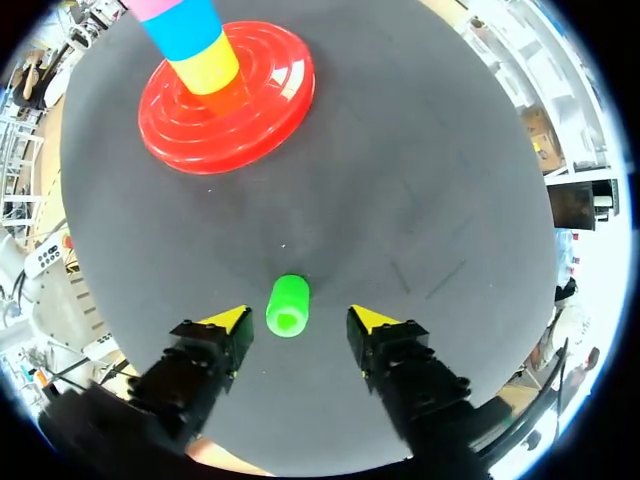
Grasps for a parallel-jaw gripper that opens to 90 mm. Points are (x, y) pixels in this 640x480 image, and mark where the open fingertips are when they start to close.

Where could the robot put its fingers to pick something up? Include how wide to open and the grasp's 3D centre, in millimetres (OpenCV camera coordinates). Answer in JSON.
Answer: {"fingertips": [[257, 293], [323, 303]], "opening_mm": 47, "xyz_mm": [-12, 46, 141]}

